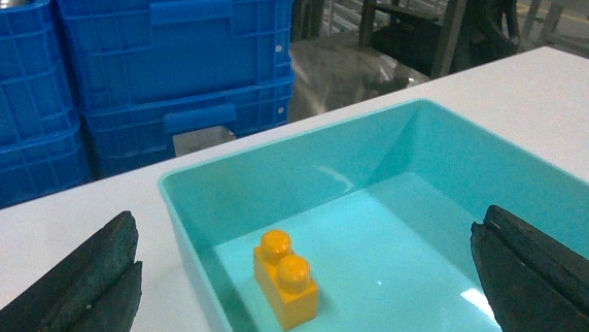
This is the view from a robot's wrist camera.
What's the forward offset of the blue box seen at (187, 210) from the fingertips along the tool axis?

20.8 centimetres.

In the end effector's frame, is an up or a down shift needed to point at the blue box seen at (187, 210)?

Down.

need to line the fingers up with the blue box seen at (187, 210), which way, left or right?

Left.

